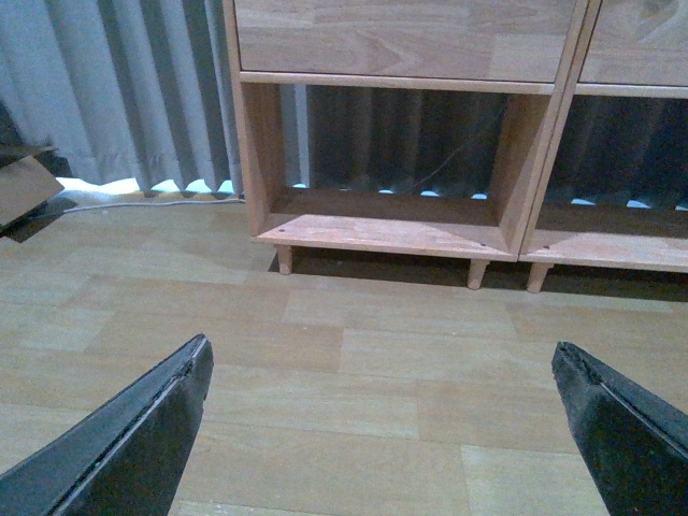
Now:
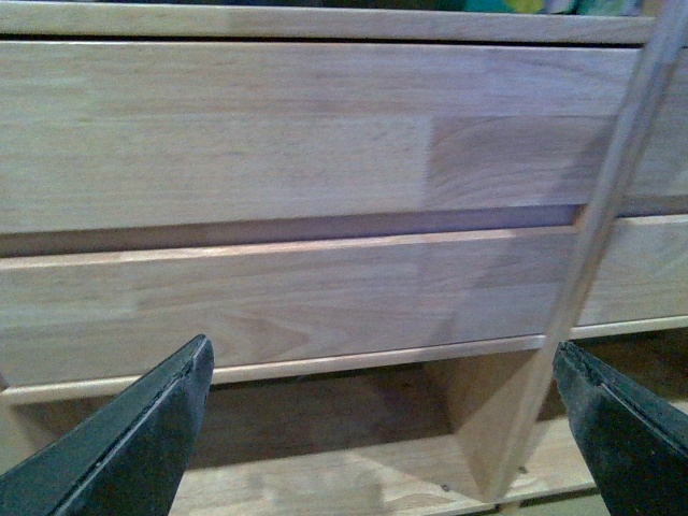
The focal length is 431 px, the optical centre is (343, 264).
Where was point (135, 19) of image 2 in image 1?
out of view
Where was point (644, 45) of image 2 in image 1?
out of view
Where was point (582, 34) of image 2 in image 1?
out of view
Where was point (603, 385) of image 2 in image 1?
on the gripper
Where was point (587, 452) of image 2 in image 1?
on the gripper
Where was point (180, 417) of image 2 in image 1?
on the gripper
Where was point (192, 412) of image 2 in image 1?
on the gripper
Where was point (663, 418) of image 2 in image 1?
on the gripper
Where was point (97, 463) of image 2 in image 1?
on the gripper
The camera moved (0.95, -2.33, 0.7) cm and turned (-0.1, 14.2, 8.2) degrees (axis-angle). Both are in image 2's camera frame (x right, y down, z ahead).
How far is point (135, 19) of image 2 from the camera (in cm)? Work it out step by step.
In image 1: out of view, so can't triangulate
Depth: about 26.4 cm
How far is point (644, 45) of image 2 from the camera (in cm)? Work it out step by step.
In image 1: out of view, so can't triangulate
Depth: about 32.8 cm
